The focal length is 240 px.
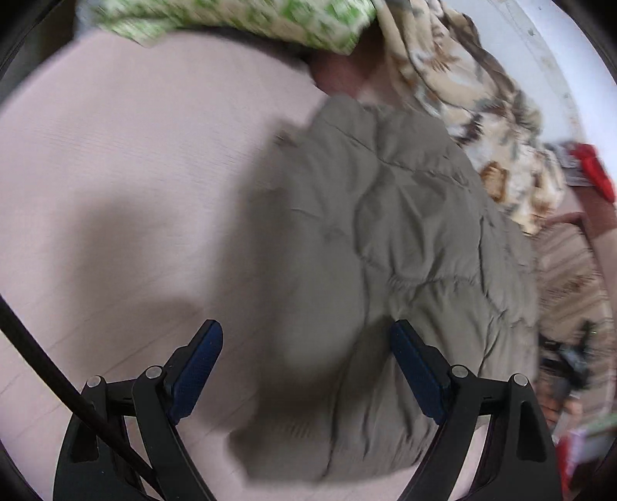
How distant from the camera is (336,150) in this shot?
16.1 centimetres

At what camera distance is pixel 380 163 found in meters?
0.167

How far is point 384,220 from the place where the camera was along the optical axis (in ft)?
0.447

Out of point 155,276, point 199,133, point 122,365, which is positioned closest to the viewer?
point 122,365

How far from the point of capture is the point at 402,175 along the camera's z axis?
0.526 ft

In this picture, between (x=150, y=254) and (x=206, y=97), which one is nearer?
(x=150, y=254)

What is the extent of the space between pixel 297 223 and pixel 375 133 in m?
0.126

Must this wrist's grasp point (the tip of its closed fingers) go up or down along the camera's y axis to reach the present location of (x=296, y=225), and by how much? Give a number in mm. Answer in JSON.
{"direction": "up", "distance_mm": 52}

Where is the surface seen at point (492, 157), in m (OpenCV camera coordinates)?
(0.441, -0.240, 0.399)

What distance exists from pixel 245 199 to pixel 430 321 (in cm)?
16.6

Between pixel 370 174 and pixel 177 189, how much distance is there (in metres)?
0.151

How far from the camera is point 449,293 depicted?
0.121 meters

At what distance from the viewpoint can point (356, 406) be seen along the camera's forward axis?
92mm

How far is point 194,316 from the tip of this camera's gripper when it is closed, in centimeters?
7.6

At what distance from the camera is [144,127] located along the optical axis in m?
0.167

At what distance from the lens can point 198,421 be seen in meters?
0.115

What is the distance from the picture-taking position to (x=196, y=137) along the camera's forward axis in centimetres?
19.2

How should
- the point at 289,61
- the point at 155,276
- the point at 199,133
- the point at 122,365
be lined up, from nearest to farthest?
1. the point at 122,365
2. the point at 155,276
3. the point at 199,133
4. the point at 289,61

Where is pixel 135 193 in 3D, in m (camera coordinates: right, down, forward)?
(-0.137, -0.052, 0.148)

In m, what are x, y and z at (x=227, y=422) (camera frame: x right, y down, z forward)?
(-0.053, 0.108, 0.123)

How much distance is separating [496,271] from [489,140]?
18.10 inches

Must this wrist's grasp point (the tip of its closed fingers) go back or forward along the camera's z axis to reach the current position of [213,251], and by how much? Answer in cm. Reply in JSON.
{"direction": "forward", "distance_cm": 3.4}

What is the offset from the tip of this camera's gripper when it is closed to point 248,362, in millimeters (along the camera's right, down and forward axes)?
(-40, 36, 16)

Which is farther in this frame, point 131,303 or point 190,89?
point 190,89

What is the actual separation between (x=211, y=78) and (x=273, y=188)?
199 mm

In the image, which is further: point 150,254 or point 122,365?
point 150,254

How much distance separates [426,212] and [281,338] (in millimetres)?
118
